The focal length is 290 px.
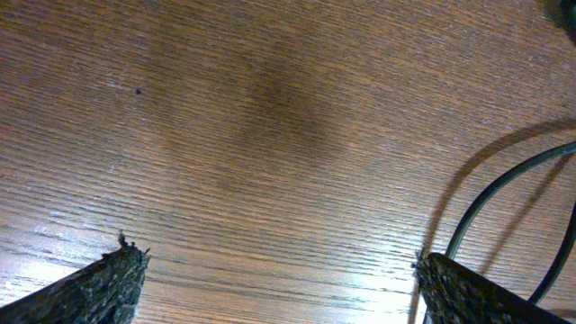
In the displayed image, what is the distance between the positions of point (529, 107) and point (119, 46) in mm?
174

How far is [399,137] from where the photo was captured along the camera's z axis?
12.7 cm

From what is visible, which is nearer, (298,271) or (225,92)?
(225,92)

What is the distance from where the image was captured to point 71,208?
12.2 centimetres

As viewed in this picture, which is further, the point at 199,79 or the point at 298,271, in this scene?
the point at 298,271

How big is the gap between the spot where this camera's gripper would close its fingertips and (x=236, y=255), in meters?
0.04

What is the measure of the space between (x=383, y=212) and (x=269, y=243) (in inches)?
2.14

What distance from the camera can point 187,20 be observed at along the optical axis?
110mm

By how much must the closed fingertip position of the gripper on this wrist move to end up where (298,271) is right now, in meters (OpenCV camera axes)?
(0.006, 0.018, 0.042)

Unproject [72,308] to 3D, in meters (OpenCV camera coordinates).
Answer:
(-0.047, 0.032, 0.063)

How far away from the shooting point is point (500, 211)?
0.459 feet

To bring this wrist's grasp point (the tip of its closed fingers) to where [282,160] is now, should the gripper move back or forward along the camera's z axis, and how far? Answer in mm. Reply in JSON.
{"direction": "forward", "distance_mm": 30}

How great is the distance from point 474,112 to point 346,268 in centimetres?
9.2

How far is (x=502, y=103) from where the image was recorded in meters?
0.13

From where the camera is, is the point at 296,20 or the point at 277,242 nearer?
the point at 296,20

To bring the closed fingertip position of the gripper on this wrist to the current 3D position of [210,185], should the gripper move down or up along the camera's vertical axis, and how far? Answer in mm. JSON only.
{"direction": "up", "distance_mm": 24}

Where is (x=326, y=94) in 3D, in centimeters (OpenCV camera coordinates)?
(1.5, -2.8, 12.1)

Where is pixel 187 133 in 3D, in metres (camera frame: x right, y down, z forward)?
(-0.041, -0.012, 0.119)

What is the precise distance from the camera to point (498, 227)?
14.2 centimetres

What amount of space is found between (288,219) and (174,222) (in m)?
0.05

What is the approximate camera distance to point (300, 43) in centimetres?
11.5

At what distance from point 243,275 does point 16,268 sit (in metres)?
0.10

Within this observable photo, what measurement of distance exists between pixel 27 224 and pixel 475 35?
0.669ft

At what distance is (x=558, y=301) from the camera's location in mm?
155

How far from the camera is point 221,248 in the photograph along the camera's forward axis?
13.2 centimetres
